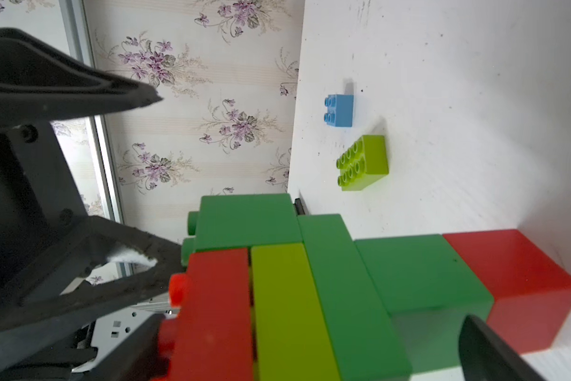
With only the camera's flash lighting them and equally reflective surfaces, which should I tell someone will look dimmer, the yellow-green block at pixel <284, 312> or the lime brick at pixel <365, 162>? the lime brick
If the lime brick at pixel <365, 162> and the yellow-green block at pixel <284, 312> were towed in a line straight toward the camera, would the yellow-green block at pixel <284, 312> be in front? yes
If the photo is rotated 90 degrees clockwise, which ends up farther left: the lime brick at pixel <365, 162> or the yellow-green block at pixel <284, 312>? the yellow-green block
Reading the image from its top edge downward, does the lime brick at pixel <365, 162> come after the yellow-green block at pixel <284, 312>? no
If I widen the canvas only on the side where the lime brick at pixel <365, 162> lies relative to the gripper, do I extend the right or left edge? right
